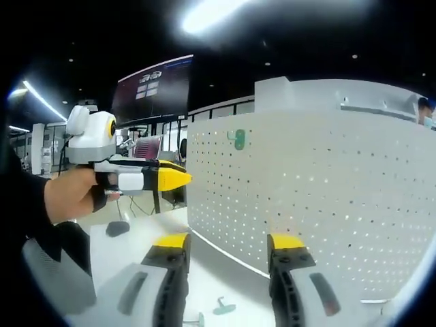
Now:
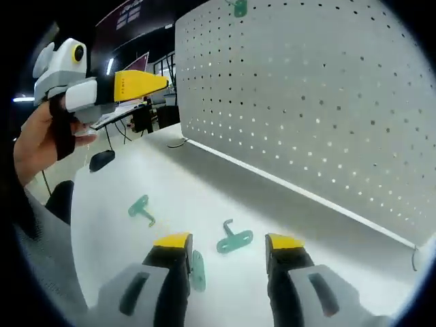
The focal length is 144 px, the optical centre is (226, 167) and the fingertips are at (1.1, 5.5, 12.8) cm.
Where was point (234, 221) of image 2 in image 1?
[225, 298]
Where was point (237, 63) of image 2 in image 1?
[234, 181]
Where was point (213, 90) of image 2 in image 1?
[215, 196]
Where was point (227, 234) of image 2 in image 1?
[220, 305]
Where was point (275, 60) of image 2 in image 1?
[263, 185]
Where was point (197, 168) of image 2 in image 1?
[197, 254]
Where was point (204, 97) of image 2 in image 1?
[207, 200]
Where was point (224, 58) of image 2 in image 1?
[225, 174]
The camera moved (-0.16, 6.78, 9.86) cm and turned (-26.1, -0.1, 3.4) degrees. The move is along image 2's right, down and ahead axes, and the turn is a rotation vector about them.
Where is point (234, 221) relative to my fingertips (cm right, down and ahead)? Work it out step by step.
Match in image 1: (225, 298)
Lens distortion: too large to triangulate
Estimated depth ≈ 18.5 cm
Right of the camera ≈ 1.1 cm
Down from the camera ≈ 7.4 cm
Offset = (right, down, depth) - fingertips = (1.1, 7.4, 18.5) - (1.1, 5.5, 12.8) = (0.0, 1.9, 5.7) cm
Would the fingertips close on that exact spot? no
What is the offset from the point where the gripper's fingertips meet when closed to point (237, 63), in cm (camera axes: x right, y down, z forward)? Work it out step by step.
Match in image 1: (234, 181)
Lens distortion: too large to triangulate
Estimated depth ≈ 19.3 cm
Right of the camera ≈ 1.8 cm
Down from the camera ≈ -17.2 cm
Offset = (right, down, depth) - fingertips = (1.8, -17.2, 19.3) - (1.1, 5.5, 12.8) = (0.7, -22.7, 6.5) cm
Would the fingertips close on that exact spot? no
